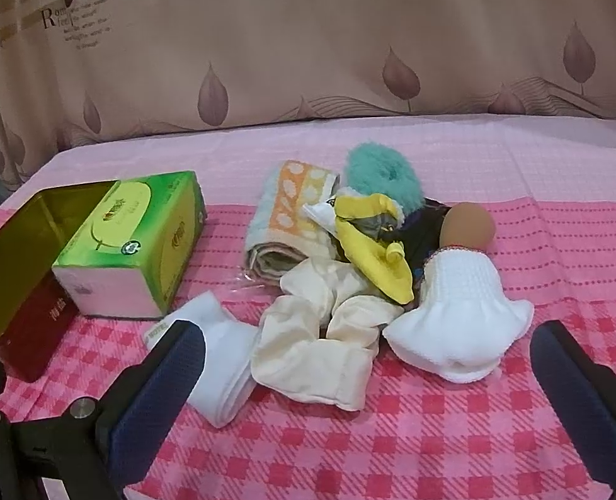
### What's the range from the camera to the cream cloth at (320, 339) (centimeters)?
21.8 centimeters

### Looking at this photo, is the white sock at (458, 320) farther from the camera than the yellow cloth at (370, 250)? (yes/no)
no

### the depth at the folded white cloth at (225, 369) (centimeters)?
20.9 centimeters

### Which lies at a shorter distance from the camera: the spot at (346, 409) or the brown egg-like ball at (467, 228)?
the spot at (346, 409)

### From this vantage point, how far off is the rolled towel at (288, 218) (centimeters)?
27.0 centimeters

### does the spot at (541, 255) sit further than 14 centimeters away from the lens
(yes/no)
yes

